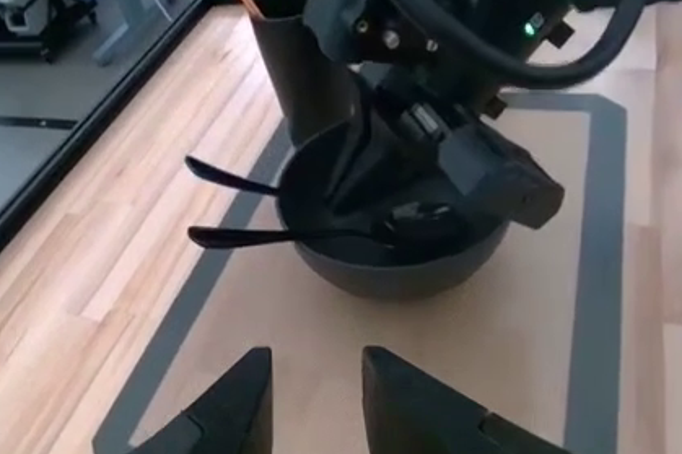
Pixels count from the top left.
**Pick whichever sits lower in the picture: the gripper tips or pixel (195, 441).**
pixel (195, 441)

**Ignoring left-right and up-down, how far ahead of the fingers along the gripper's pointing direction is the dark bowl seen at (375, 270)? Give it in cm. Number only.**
17.7

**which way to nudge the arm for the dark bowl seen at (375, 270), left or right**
right

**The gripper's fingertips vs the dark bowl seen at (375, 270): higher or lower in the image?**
lower

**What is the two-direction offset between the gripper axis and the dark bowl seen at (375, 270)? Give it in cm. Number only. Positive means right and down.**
(4.5, 3.6)

